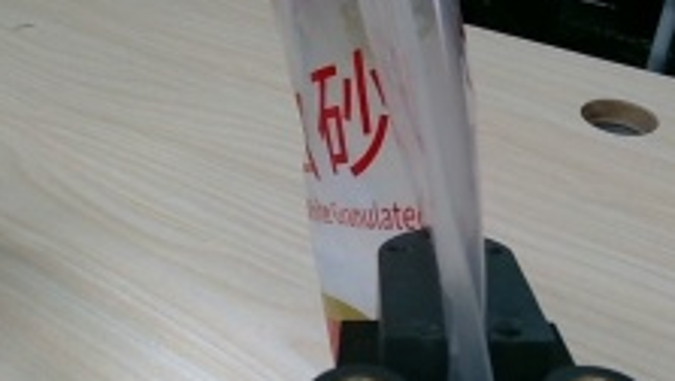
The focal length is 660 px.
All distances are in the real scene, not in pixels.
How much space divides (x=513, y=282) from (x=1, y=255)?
292 mm

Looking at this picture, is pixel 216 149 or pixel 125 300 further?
pixel 216 149

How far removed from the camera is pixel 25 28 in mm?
546

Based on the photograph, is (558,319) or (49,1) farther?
(49,1)

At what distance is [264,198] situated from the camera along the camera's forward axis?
0.352 m

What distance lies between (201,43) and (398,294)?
1.518ft

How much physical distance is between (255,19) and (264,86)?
12.2 centimetres

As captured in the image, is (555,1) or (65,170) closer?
(65,170)

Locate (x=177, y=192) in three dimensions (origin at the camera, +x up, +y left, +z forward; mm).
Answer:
(-1, 84, 357)

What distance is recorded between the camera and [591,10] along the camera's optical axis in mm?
1896

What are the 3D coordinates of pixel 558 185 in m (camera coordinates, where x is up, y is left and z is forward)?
(0.002, -0.122, 0.357)

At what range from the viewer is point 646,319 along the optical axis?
0.897ft

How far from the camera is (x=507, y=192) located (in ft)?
1.157

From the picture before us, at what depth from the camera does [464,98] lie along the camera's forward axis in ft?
0.274

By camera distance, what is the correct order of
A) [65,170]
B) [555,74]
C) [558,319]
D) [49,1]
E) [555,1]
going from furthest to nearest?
[555,1] → [49,1] → [555,74] → [65,170] → [558,319]

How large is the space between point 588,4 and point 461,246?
2.005 metres

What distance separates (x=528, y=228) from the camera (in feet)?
1.070

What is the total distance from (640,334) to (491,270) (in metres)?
0.209

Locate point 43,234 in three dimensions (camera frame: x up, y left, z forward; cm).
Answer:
(-2.2, 14.2, 33.0)

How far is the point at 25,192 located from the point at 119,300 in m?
0.108

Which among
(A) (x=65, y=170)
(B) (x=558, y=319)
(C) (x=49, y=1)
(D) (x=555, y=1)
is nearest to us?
(B) (x=558, y=319)

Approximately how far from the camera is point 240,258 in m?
0.311

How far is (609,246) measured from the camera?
314 millimetres
